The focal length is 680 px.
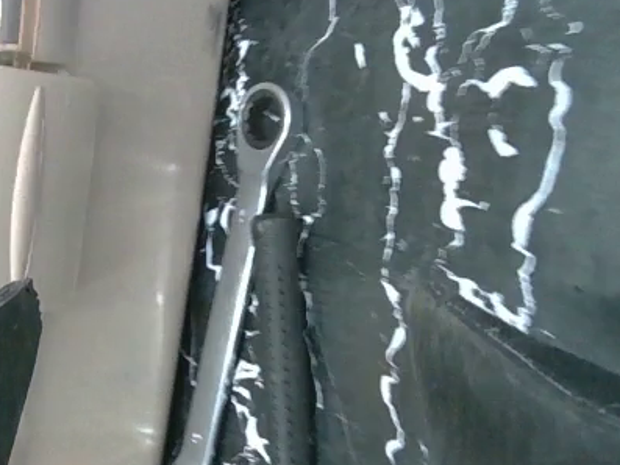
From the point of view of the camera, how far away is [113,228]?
0.28 meters

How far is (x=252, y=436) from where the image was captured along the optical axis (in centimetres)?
31.1

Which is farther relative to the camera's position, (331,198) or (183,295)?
(183,295)

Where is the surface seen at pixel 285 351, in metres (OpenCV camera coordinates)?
(-0.011, 0.049, 0.282)

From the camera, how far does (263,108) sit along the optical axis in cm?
30.2

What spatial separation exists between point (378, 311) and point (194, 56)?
0.14 m

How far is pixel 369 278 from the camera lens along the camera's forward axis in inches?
10.58

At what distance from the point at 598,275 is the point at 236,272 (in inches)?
5.97

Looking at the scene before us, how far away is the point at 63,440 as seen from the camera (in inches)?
11.23

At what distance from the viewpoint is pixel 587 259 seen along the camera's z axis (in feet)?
0.71

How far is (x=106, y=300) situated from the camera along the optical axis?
284 mm

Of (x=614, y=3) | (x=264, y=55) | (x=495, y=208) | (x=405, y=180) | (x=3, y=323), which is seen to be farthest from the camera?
(x=264, y=55)

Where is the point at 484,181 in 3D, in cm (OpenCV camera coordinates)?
(5.8, -1.7, 23.8)

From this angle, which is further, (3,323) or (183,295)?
(183,295)

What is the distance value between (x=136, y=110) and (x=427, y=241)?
127 mm

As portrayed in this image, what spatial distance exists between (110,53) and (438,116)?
126 mm

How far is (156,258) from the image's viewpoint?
30.4 cm

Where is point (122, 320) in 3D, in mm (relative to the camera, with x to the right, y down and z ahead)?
(-84, 39, 296)

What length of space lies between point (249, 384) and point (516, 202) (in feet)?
0.49

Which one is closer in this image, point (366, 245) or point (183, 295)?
point (366, 245)

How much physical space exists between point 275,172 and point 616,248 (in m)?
0.14

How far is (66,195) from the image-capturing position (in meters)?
0.24

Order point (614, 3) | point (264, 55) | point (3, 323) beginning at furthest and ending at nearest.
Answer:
point (264, 55) > point (614, 3) > point (3, 323)
